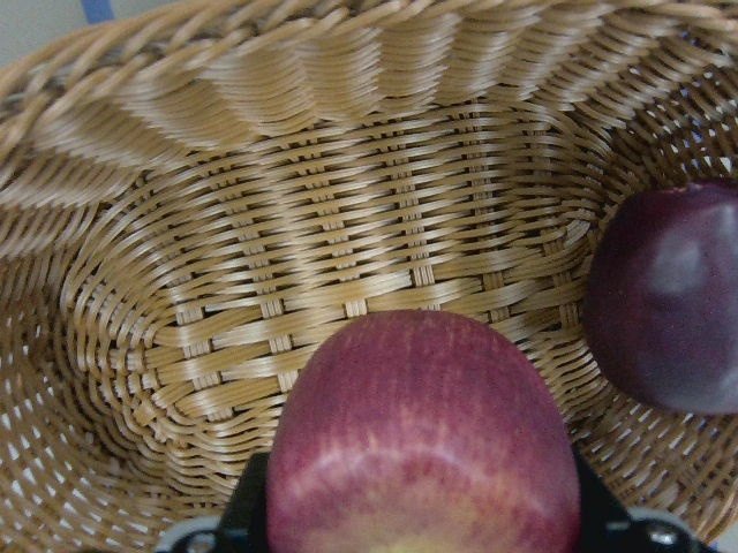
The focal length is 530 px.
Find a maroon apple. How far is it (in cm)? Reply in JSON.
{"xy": [421, 440], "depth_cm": 12.0}
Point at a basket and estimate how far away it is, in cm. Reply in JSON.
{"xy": [236, 177], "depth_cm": 20.8}
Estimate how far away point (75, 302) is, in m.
0.212
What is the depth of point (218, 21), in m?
0.142
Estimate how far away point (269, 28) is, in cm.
14.3
